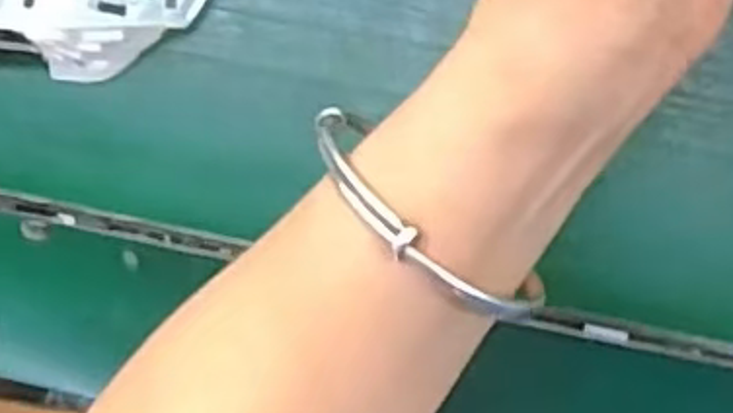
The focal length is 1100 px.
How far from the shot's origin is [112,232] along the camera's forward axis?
0.36 metres

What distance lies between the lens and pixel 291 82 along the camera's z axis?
1.123 feet

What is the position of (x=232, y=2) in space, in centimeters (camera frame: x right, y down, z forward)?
(-4.2, -6.4, 34.7)

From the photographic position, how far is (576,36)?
21.0 cm

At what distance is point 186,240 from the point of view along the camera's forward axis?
0.36 m

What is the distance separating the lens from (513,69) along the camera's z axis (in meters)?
0.22

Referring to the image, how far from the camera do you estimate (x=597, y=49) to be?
210 mm

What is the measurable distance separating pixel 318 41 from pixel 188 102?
46 millimetres

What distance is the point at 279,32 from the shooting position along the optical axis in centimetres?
34.4

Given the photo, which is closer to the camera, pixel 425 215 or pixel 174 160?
pixel 425 215

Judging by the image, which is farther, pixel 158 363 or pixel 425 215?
pixel 158 363

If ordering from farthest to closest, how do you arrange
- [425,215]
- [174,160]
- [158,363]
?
[174,160] > [158,363] > [425,215]

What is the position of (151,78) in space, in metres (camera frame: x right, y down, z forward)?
(-0.068, -0.041, 0.351)

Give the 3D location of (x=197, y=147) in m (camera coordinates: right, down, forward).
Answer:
(-0.053, -0.019, 0.351)

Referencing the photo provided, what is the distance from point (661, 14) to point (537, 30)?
2.5cm

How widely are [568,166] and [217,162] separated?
0.14 m

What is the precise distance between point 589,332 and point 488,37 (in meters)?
0.14

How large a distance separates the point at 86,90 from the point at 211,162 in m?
0.05

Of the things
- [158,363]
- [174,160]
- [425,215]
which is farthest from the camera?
[174,160]

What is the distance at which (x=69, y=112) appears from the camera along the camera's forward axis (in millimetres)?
358

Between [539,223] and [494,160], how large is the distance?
0.089 ft

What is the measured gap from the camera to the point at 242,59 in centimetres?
34.6
